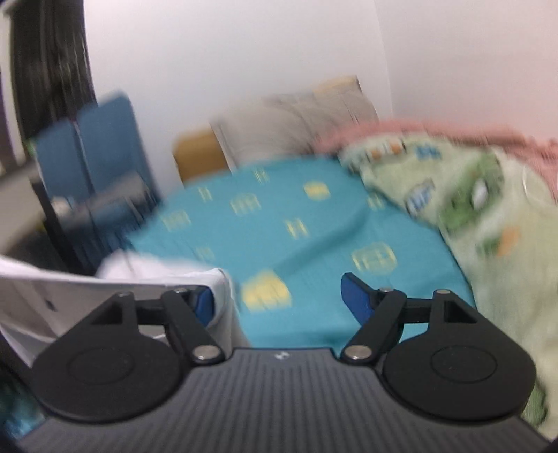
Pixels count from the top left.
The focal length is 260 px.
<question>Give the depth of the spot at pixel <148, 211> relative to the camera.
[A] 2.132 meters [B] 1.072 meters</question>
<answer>[B]</answer>
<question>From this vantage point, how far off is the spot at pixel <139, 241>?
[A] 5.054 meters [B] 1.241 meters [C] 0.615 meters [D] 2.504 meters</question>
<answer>[C]</answer>
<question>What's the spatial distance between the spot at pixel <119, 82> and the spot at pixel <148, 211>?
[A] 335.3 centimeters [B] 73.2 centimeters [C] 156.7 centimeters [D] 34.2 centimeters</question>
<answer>[B]</answer>
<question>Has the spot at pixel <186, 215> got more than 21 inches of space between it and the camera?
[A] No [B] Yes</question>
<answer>[B]</answer>
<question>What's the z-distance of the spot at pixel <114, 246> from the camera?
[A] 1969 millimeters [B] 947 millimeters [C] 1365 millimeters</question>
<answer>[B]</answer>
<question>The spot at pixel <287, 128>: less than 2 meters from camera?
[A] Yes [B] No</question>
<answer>[A]</answer>
